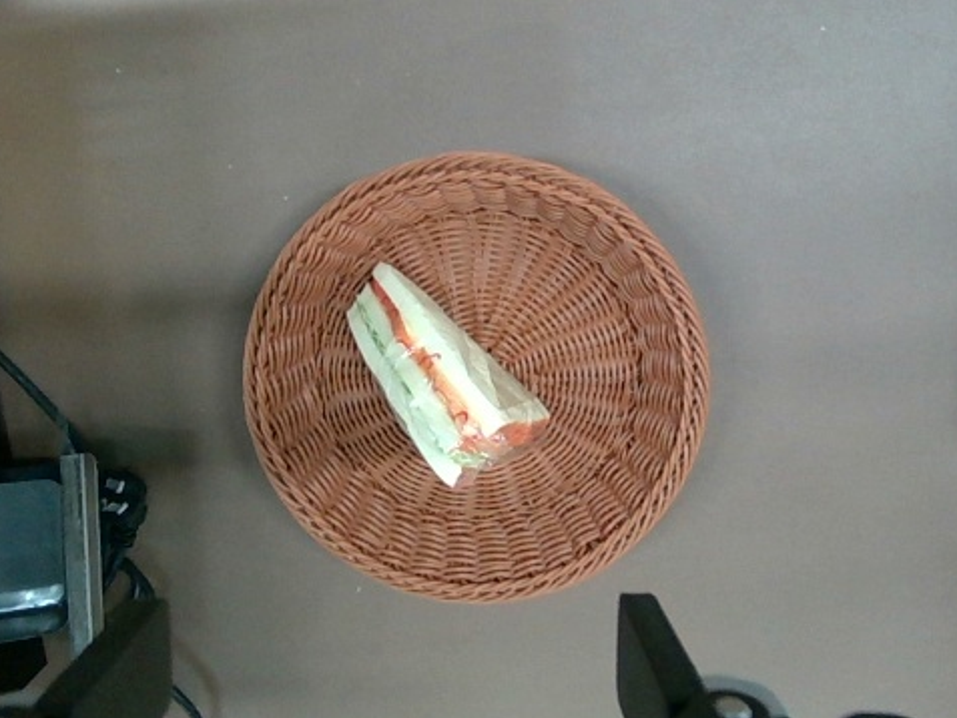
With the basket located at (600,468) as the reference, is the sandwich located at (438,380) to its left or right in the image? left
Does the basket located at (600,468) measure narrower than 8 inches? no
